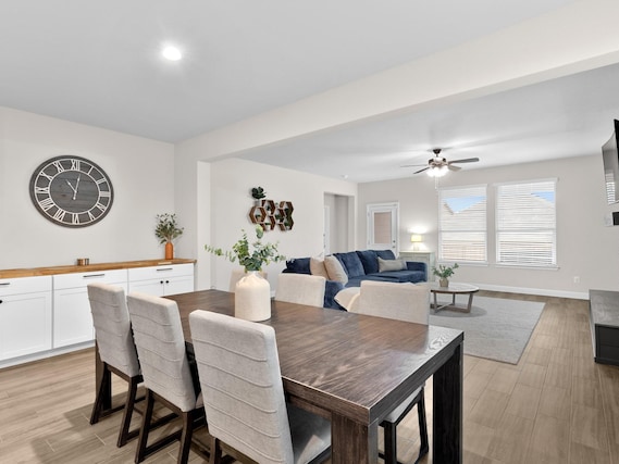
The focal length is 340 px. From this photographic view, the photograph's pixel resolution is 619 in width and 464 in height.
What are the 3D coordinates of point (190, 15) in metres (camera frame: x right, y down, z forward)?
(-0.71, -1.29, 2.01)

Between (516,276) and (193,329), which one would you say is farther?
(516,276)

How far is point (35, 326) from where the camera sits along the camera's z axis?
10.4 ft

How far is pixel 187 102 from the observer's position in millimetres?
3336

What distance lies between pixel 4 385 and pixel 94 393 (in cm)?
83

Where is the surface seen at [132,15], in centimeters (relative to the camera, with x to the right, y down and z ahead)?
(-105, -128, 199)

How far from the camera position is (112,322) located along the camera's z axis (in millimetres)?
1941

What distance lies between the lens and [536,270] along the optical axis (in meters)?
6.62

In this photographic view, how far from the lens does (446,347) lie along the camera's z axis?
61.3 inches

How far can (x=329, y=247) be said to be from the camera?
352 inches

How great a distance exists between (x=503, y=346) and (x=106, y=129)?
5.16m

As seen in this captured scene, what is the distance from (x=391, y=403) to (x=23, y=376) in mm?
3373

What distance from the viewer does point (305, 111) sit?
3.30 m

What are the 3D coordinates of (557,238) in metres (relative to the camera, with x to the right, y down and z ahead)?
(4.49, 0.12, 6.42)

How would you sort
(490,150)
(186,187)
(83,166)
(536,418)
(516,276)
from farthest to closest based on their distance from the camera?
1. (516,276)
2. (490,150)
3. (186,187)
4. (83,166)
5. (536,418)

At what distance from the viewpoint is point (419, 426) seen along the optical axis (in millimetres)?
2068

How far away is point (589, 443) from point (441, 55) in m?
2.62

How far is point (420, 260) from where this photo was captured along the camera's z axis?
7.42 m

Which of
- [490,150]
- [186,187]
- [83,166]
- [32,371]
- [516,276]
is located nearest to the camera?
[32,371]

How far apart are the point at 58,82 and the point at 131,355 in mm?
2410

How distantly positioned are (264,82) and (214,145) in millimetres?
1550

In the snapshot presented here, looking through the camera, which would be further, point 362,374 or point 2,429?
point 2,429

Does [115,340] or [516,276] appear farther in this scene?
[516,276]
